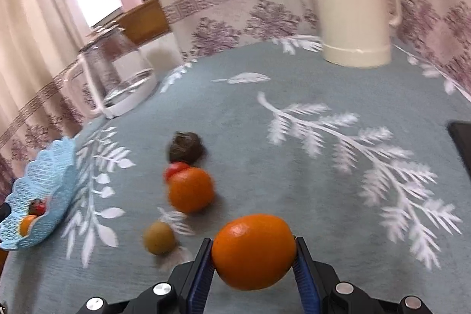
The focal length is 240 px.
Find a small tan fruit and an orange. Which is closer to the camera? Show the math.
Small tan fruit: at (159, 238), depth: about 16.6 cm
Orange: at (254, 248), depth: about 9.7 cm
Comparison: 9.7 < 16.6
Answer: orange
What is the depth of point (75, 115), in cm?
63.2
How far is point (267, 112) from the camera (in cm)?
26.5
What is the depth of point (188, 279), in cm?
8.2
